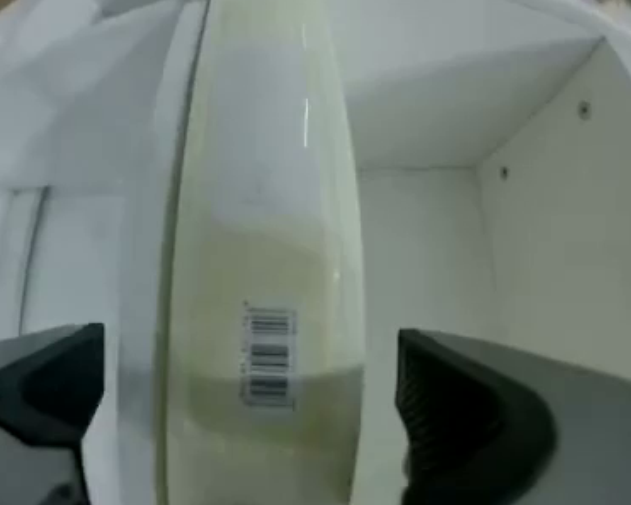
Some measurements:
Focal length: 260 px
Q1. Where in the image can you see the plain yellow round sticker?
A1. plain yellow round sticker not found

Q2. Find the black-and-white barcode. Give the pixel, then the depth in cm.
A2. (272,357), 6.4 cm

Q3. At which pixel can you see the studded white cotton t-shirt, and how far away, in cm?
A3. not in frame

